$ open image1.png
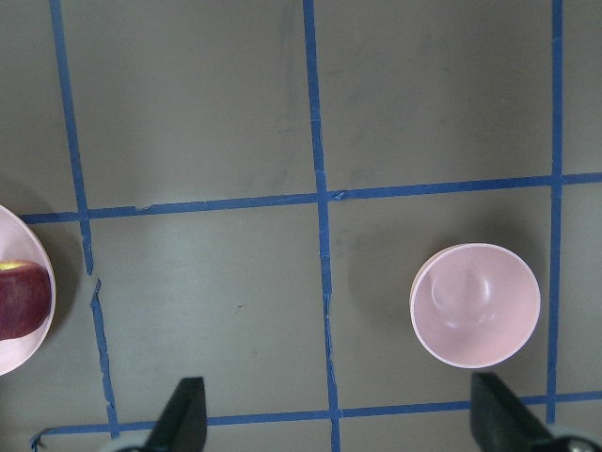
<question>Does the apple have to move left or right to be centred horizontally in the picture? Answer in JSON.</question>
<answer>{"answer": "right"}</answer>
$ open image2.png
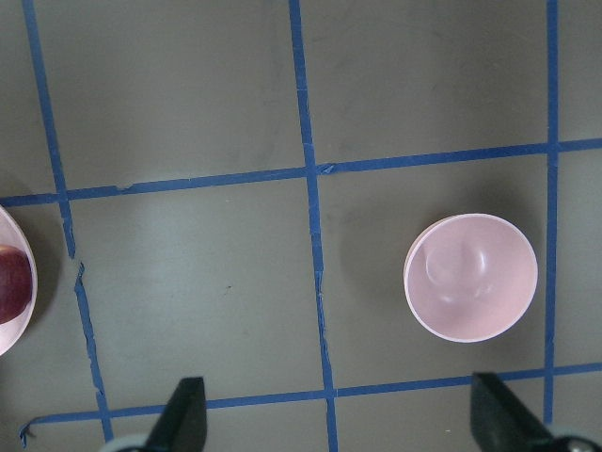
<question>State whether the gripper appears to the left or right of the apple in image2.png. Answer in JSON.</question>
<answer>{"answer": "right"}</answer>
